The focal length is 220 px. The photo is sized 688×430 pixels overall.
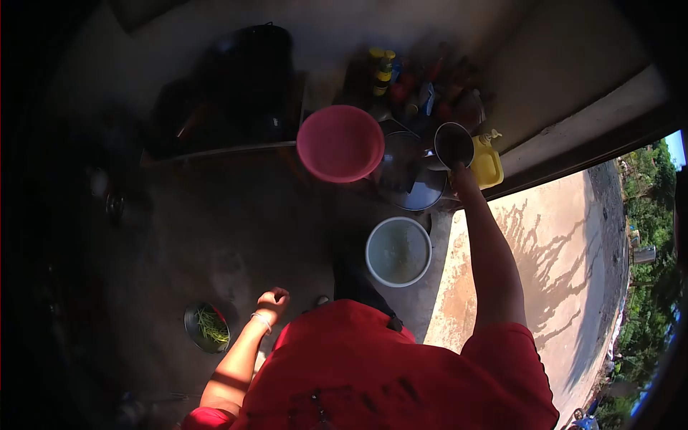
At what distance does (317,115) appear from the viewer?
64.1 cm

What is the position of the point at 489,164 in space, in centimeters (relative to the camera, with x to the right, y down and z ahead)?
(43.7, -18.3, 60.9)

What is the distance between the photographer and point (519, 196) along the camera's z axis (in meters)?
1.75

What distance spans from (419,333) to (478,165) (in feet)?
3.90

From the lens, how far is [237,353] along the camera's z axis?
1.079 feet

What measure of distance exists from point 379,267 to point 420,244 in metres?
0.24

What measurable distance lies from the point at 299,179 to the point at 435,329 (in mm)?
1467

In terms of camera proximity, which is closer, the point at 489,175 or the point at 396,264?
the point at 489,175

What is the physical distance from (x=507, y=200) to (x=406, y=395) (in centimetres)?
209.3

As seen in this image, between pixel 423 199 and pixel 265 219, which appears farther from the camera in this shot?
pixel 265 219

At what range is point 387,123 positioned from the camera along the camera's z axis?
0.79 m

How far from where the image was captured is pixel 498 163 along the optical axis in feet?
1.90

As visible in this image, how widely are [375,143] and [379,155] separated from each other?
39mm

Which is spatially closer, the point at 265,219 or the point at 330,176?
the point at 330,176

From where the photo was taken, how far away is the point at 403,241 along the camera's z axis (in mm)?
1096

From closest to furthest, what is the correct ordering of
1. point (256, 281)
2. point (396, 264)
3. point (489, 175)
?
point (489, 175), point (396, 264), point (256, 281)

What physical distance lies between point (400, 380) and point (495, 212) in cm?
195.1

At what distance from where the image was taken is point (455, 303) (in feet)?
4.62

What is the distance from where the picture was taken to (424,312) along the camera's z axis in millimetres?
1369

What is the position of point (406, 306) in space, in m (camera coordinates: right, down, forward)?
(0.331, 0.565, 1.358)

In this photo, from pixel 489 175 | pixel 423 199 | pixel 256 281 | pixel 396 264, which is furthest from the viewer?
pixel 256 281

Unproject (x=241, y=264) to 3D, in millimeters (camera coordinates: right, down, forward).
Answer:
(-737, 282, 1255)

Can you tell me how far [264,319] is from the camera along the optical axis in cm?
41.9
